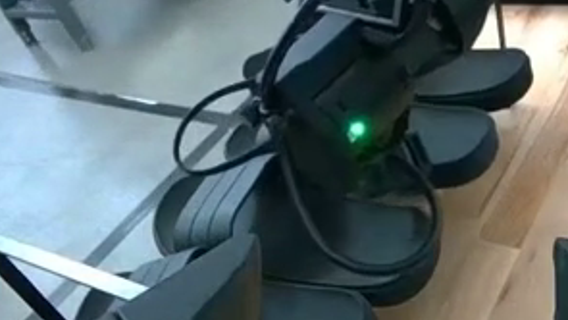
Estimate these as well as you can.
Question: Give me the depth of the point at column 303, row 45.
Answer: 310 millimetres

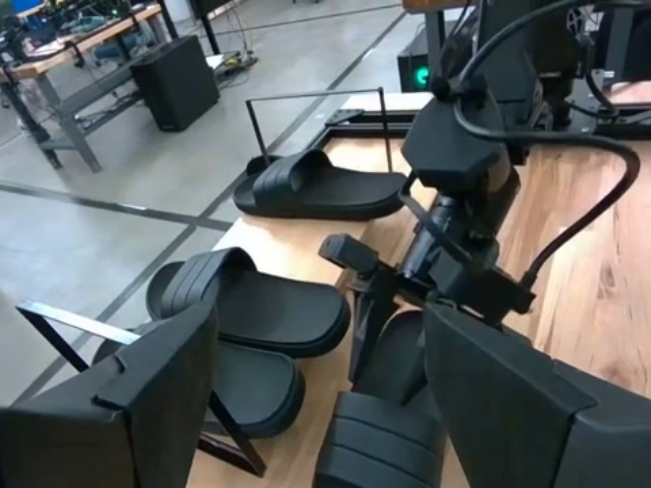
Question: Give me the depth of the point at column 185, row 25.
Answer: 4429 millimetres

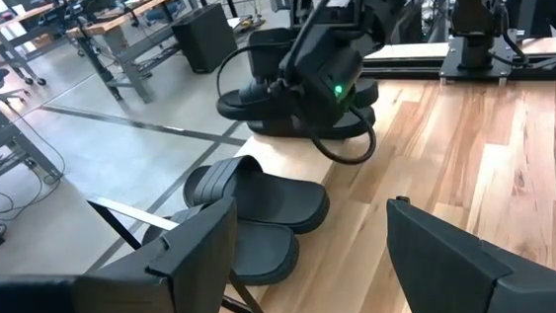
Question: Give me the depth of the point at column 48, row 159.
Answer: 2804 millimetres

